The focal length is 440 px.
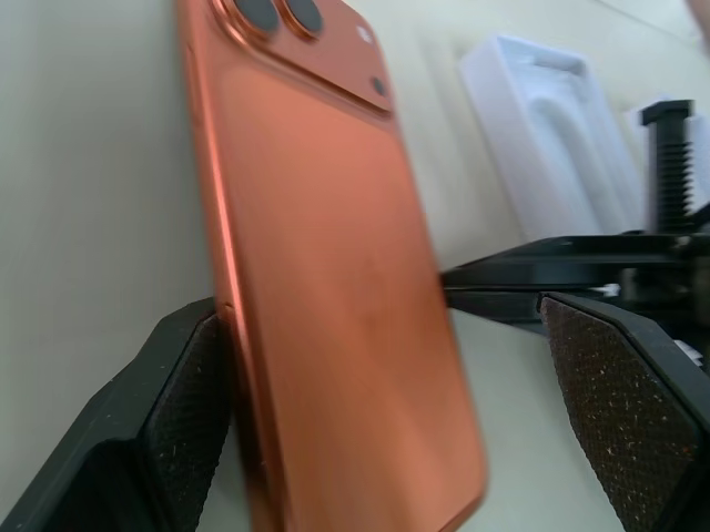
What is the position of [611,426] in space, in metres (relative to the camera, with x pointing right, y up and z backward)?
(0.043, -0.026, -0.072)

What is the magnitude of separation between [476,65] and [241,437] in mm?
186

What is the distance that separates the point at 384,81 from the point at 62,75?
0.319ft

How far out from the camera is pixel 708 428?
0.177 ft

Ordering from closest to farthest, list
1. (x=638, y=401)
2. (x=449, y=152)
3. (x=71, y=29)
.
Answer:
(x=638, y=401) → (x=71, y=29) → (x=449, y=152)

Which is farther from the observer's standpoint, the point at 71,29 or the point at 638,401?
the point at 71,29

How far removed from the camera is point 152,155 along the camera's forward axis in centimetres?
9.7

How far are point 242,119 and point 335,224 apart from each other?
0.107 feet

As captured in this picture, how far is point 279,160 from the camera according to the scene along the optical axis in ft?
0.330

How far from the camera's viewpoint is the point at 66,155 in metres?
0.089

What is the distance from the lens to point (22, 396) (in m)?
0.072

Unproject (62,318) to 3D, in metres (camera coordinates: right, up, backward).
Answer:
(-0.053, -0.009, -0.078)

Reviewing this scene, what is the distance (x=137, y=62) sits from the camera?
0.103 m

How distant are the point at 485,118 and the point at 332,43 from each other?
90mm

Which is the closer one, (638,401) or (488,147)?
(638,401)

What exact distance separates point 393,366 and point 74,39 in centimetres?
10.6

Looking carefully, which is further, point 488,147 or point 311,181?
point 488,147

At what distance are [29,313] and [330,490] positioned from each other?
0.208 ft

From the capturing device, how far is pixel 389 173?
134 millimetres

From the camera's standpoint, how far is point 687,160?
141mm

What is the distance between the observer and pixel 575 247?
0.401 ft

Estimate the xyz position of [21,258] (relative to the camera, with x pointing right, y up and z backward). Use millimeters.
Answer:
(-61, 2, -79)

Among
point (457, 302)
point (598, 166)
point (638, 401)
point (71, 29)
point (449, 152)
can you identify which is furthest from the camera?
point (598, 166)
